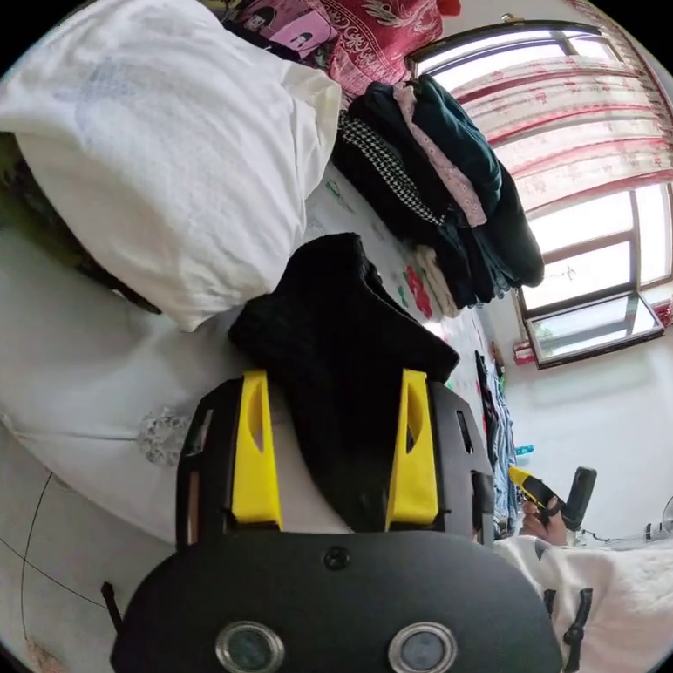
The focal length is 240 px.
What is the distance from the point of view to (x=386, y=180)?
54.2 cm

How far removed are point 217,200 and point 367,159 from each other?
567mm

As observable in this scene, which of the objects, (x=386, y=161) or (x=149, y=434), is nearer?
(x=149, y=434)

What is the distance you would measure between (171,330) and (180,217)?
0.334 feet

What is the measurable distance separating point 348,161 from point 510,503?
5.760ft

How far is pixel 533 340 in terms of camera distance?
2.193 metres

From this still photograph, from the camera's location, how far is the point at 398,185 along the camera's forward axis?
1.788 ft

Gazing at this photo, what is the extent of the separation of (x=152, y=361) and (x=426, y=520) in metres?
0.178

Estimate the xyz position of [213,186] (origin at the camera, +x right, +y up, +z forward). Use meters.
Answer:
(-0.054, 0.068, 0.091)

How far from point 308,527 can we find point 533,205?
8.520ft

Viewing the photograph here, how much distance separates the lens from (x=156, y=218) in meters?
0.075

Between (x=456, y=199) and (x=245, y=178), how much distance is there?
581 millimetres

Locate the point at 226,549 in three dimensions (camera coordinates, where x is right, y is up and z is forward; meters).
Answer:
(-0.027, -0.049, 0.040)

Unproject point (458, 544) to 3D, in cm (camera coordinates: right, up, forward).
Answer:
(3.0, -4.9, 4.0)

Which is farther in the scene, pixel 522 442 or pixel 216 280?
pixel 522 442

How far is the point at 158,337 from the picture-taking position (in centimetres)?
14.6

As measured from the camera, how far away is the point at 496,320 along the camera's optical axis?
2.291 metres

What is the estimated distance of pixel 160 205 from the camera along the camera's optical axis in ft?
0.242

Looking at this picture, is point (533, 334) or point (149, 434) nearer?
point (149, 434)

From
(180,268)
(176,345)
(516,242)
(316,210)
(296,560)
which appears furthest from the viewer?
(516,242)

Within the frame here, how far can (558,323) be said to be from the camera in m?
2.201

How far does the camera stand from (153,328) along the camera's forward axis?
14.5cm

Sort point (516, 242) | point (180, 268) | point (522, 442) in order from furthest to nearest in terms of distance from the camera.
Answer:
point (522, 442) → point (516, 242) → point (180, 268)
